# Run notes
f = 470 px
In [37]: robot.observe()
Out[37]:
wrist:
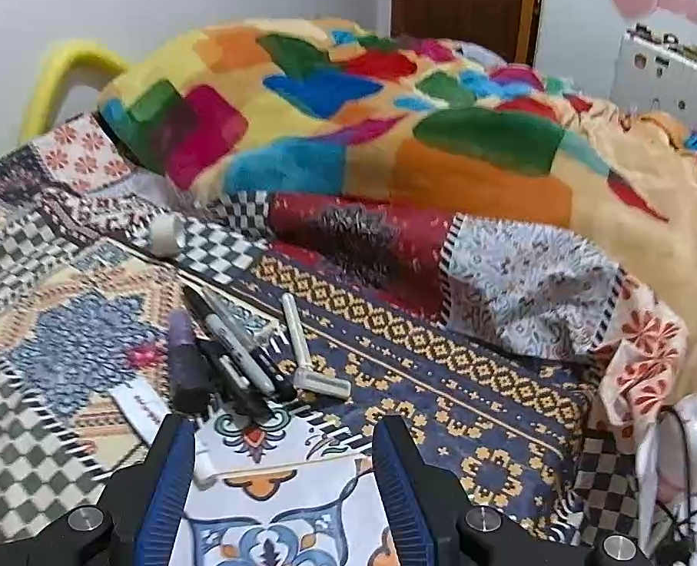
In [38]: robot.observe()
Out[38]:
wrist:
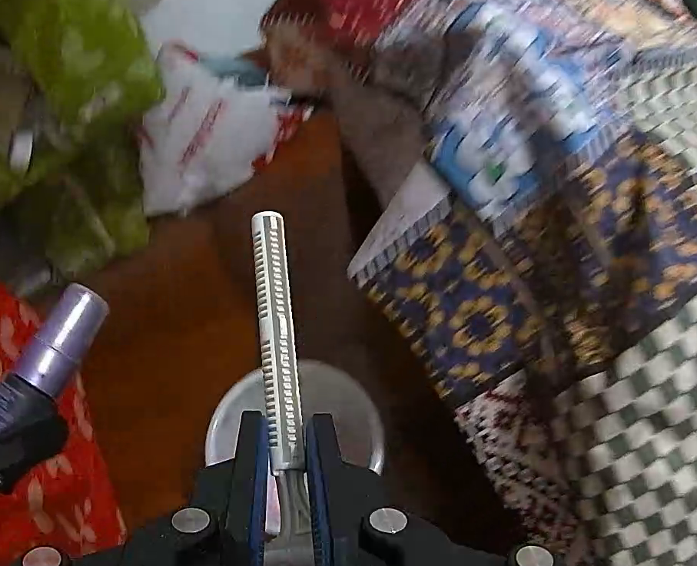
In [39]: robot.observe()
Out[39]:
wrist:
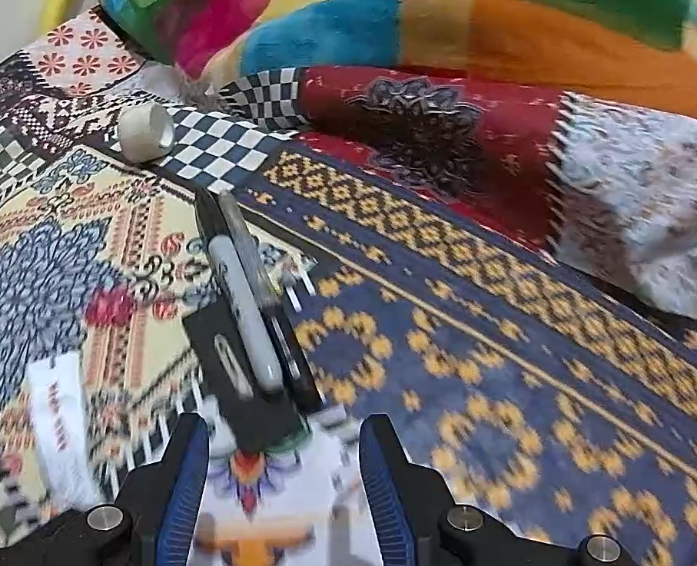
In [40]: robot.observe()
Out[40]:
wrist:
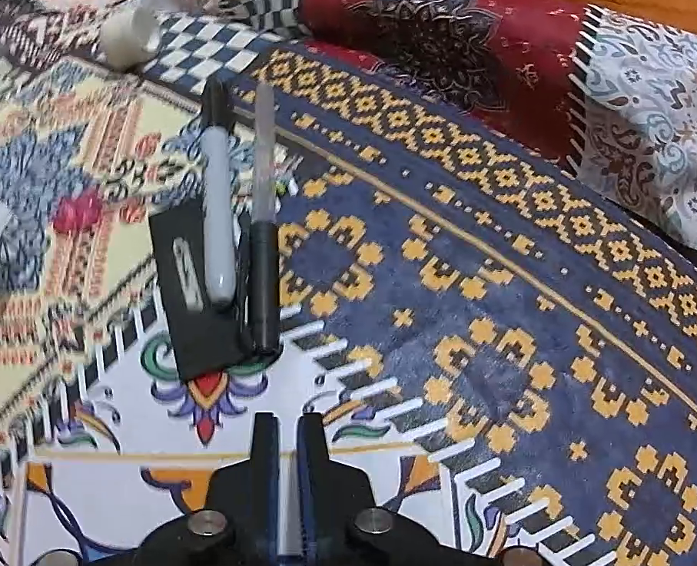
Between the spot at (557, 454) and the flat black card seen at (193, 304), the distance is 130 mm.
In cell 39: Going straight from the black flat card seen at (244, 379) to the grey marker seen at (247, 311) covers 29 mm.
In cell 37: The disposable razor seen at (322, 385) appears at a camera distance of 306 mm.
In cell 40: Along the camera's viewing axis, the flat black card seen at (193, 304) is 158 mm out.
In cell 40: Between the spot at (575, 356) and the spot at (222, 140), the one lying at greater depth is the spot at (222, 140).
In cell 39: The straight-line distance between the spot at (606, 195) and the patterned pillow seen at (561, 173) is 29 mm.
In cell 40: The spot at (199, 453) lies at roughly 133 mm from the camera.
